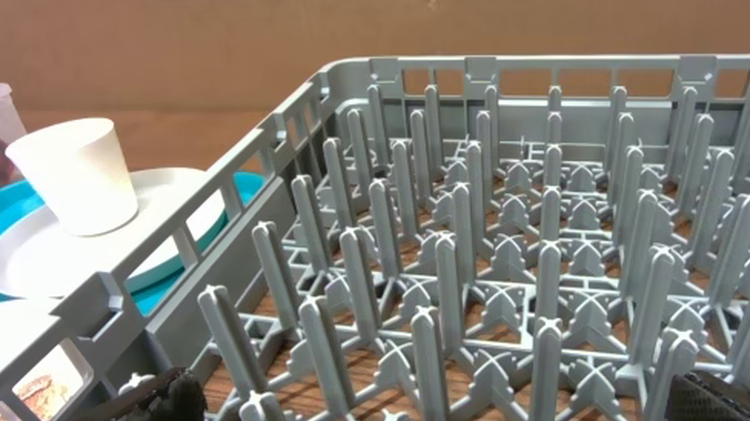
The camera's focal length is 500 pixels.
### I'd like the real length of the white cup @ (x=68, y=160), please. Report lengths in centimetres.
10.2

### how far away is the white cup @ (x=68, y=160) from the camera in this shot
Report lengths in centimetres.
39.1

